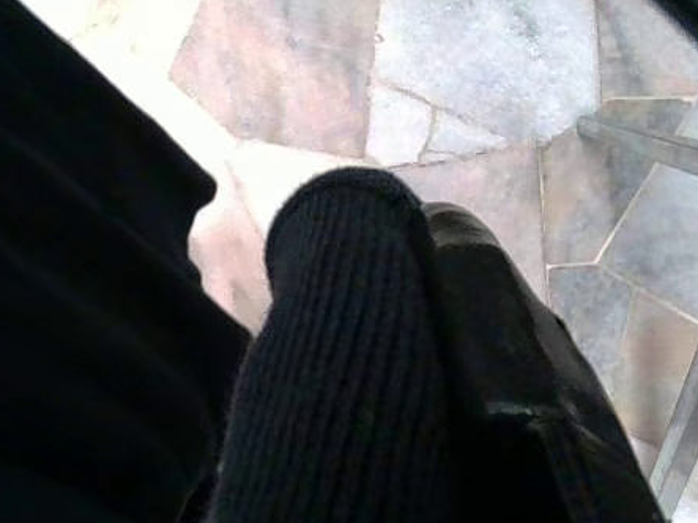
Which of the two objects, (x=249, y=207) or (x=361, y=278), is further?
(x=249, y=207)

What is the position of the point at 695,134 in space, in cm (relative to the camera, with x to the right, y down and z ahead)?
(41.0, -15.1, 77.9)

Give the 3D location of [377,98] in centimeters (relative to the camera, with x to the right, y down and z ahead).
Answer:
(3.5, -21.1, 82.4)

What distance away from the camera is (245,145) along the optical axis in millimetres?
815

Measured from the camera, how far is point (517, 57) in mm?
824

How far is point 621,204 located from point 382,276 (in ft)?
2.507

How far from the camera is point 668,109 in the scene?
791 millimetres

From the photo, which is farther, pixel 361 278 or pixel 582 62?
pixel 582 62

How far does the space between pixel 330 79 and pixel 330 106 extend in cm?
4.0

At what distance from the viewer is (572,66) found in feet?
2.674

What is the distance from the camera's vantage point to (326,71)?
0.840m

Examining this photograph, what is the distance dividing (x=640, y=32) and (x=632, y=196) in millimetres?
225

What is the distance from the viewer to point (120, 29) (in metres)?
0.884

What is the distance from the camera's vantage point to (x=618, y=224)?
0.754 meters

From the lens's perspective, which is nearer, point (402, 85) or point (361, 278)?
point (361, 278)

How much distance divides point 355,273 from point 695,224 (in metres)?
0.787

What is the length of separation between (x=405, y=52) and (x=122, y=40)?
1.323 feet

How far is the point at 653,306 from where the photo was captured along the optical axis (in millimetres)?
723

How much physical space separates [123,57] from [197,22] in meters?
0.116

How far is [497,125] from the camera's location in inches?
31.50

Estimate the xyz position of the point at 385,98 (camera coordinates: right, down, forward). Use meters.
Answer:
(0.045, -0.211, 0.823)
